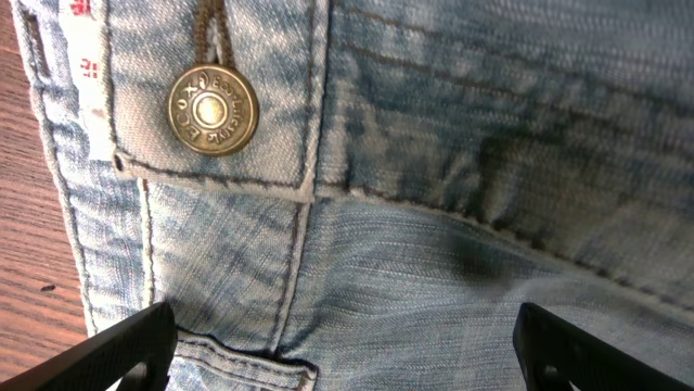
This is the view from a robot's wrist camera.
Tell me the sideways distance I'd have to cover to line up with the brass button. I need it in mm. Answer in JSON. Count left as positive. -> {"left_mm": 30}
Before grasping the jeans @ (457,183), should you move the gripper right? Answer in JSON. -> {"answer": true}
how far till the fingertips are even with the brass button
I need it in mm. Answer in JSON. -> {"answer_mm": 12}
